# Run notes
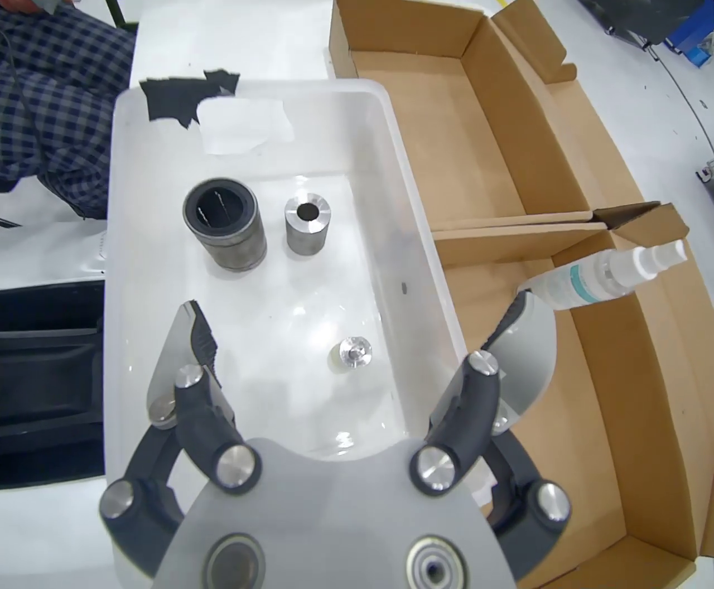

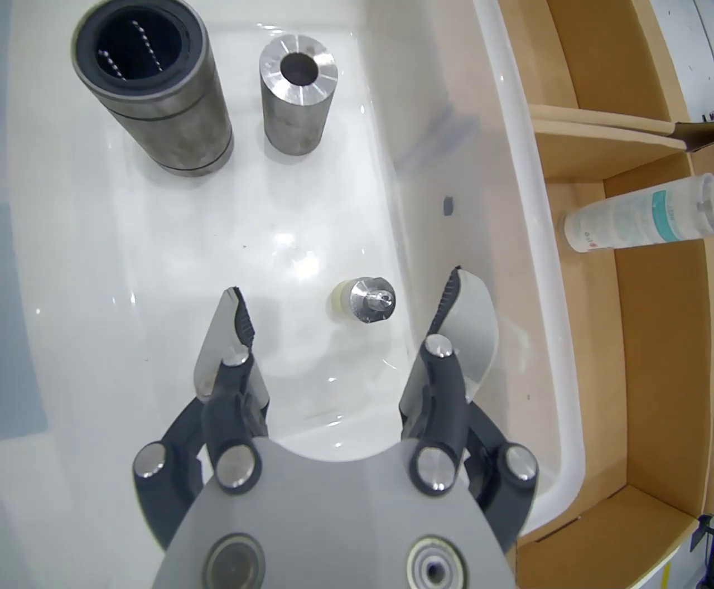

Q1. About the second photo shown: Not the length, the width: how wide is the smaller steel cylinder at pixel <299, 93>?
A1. About 38 mm, judging by the image.

